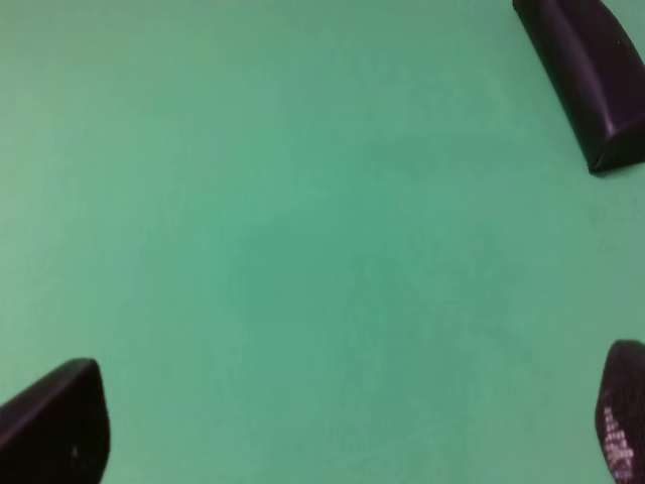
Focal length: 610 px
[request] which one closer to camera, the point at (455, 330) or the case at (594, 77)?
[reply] The point at (455, 330), I think.
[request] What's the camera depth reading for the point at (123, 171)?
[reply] Its depth is about 17.3 inches.
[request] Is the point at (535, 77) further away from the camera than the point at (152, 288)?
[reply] yes
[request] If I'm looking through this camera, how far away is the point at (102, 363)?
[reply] Looks like 14.4 inches.
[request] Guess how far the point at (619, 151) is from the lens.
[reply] Around 16.3 inches.
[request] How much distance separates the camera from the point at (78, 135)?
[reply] 18.1 inches.
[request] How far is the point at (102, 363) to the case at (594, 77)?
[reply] I'd say 14.7 inches.
